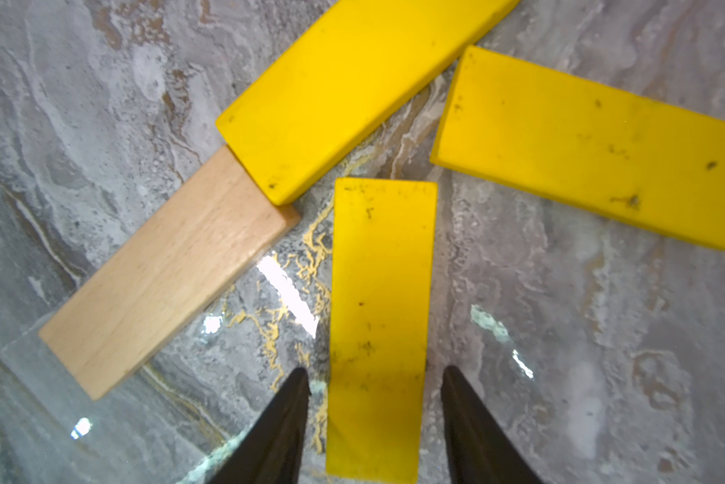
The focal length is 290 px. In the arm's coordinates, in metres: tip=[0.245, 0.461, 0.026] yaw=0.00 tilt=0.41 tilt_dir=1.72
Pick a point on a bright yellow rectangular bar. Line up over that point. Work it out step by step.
Bright yellow rectangular bar: pixel (385, 212)
Where the gripper would land: (373, 384)
Gap right in the picture ≈ 0.003 m
Gap up in the picture ≈ 0.053 m
Picture right, in the arm's axes = (cos(yaw), sin(yaw)) = (cos(0.00), sin(0.00)) = (1.000, 0.000)
Picture up, in the arm's axes = (-sin(yaw), cos(yaw)) = (0.000, 1.000)
Move = gap right × picture right + gap up × picture up = 0.003 × (1.000, 0.000) + 0.053 × (0.000, 1.000) = (0.003, 0.053) m
Target = tip + move = (0.245, 0.461) + (0.003, 0.053) = (0.248, 0.514) m
Length of the move = √(0.003² + 0.053²) = 0.053 m
Lined up to begin with (within 0.02 m)? 0.053 ≥ 0.02, so no
